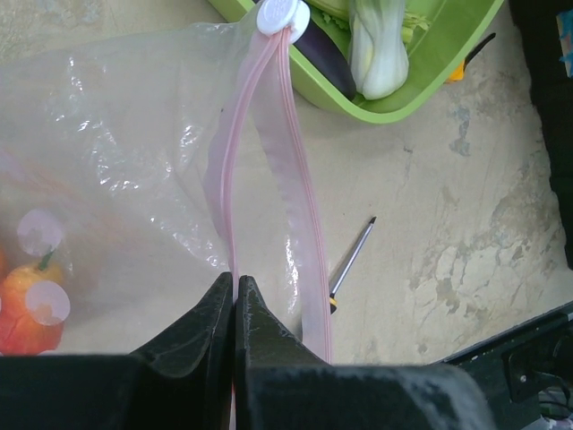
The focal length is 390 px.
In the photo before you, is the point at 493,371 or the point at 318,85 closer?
the point at 318,85

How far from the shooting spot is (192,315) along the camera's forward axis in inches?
3.82

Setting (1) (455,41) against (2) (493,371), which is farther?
(2) (493,371)

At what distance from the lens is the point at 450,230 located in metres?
0.470

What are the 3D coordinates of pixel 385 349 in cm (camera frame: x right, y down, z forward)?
(11.0, 15.1, 44.2)

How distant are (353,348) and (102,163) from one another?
313mm

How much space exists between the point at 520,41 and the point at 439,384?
1.921 ft

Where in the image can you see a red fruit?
(7, 309)

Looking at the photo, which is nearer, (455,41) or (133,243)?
(133,243)

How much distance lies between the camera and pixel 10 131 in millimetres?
267

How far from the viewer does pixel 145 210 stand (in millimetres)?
307

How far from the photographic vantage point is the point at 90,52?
296mm

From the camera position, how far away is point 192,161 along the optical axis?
1.045ft

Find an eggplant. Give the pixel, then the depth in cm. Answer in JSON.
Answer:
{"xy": [325, 58], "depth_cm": 33.7}

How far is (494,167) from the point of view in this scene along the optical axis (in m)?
0.493

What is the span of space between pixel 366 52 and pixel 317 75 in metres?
0.068

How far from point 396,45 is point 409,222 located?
0.631ft

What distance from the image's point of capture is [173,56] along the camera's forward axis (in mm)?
315

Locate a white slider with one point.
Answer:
(282,15)

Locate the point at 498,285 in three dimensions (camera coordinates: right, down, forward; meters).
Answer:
(0.268, 0.089, 0.509)
